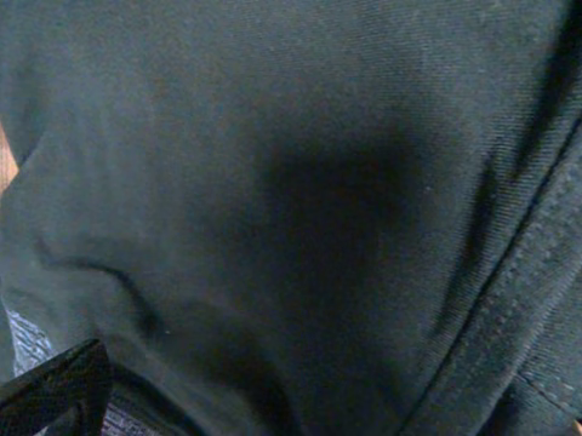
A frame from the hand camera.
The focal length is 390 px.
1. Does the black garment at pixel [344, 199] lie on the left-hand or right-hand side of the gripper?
It's right for the black garment at pixel [344, 199].
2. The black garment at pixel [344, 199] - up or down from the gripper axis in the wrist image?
Up in the wrist-cam view.
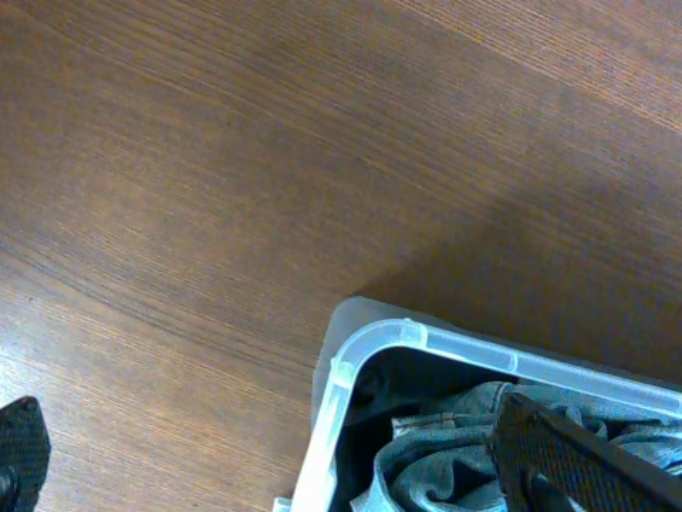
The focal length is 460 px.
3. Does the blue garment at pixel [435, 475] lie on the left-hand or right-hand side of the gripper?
It's right for the blue garment.
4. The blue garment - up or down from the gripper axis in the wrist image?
Down in the wrist-cam view.
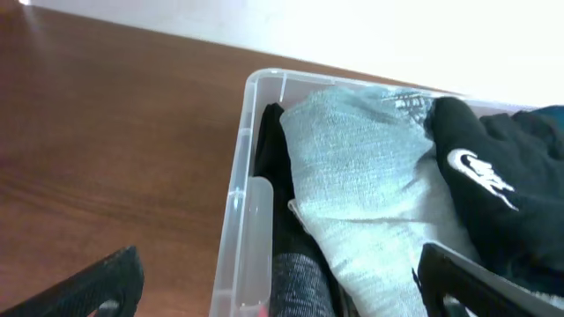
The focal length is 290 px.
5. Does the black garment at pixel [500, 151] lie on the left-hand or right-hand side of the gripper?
It's right for the black garment at pixel [500, 151].
